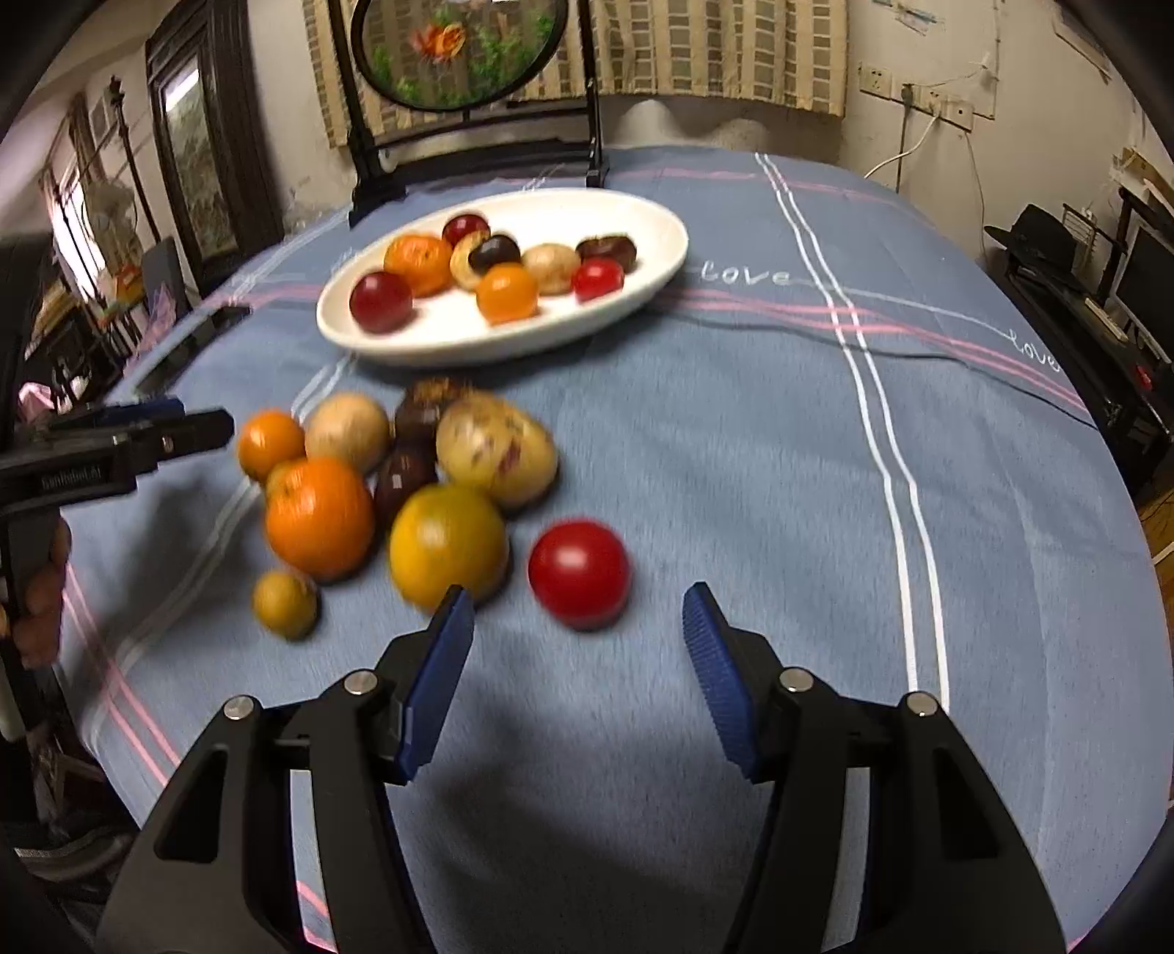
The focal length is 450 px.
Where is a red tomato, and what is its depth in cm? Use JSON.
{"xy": [580, 571], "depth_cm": 12.6}
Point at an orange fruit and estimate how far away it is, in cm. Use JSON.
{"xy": [320, 514], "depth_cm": 13.7}
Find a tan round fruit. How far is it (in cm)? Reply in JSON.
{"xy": [348, 428], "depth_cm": 17.8}
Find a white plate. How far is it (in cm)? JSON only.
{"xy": [536, 223], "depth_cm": 34.8}
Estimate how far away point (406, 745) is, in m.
0.063
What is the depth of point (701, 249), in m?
0.306
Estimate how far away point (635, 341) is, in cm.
23.2
